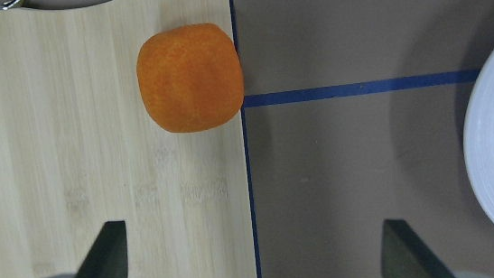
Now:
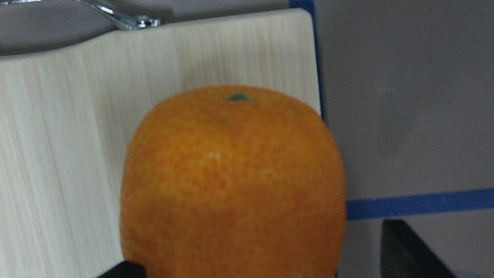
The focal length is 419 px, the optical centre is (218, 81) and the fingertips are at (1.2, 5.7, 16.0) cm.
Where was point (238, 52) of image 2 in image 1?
[191, 8]
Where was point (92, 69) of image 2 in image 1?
[113, 16]
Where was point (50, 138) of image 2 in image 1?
[87, 54]
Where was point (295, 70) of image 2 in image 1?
[220, 18]
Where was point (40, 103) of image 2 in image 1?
[83, 34]
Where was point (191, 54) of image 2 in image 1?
[166, 9]
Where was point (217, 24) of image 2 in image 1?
out of view
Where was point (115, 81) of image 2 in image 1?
[125, 23]
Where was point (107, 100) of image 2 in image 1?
[121, 33]
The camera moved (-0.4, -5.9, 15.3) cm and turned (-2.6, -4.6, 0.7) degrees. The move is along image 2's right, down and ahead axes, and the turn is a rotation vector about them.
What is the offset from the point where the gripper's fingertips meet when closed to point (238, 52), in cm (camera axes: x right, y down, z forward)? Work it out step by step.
Match in image 1: (191, 8)
Lens distortion: small
With the camera's turn undone = (191, 8) rotated by (2.6, 4.6, -0.7) degrees = (224, -11)
Disparity in y = -11 - 52 = -63 px
Pixels from centre = -11 - 81 = -92 px
Depth = (focal length * move down - pixels from centre * move ahead) / disparity = (419 * (-5.9) - (-92) * 15.3) / (-63) = (-2472.1 - (-1407.6)) / (-63) = -1064.5 / (-63) = 16.9 cm
Right of the camera = (x - centre x) * depth / focal length = (238 - 218) * 16.9 / 419 = 0.8 cm
Down from the camera = (y - centre y) * depth / focal length = (52 - 81) * 16.9 / 419 = -1.2 cm
Offset = (right, down, depth) - fingertips = (0.8, -1.2, 16.9) - (1.2, 5.7, 16.0) = (-0.4, -6.9, 0.9) cm
Between the fingers? no
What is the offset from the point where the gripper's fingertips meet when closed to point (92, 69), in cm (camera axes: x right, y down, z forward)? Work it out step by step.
Match in image 1: (113, 16)
Lens distortion: small
With the camera's turn undone = (113, 16) rotated by (2.6, 4.6, -0.7) degrees = (147, -1)
Disparity in y = -1 - 69 = -70 px
Pixels from centre = -1 - 81 = -82 px
Depth = (focal length * move down - pixels from centre * move ahead) / disparity = (419 * (-5.9) - (-82) * 15.3) / (-70) = (-2472.1 - (-1254.6)) / (-70) = -1217.5 / (-70) = 17.4 cm
Right of the camera = (x - centre x) * depth / focal length = (92 - 218) * 17.4 / 419 = -5.2 cm
Down from the camera = (y - centre y) * depth / focal length = (69 - 81) * 17.4 / 419 = -0.5 cm
Offset = (right, down, depth) - fingertips = (-5.2, -0.5, 17.4) - (1.2, 5.7, 16.0) = (-6.4, -6.2, 1.4) cm
Between the fingers? no
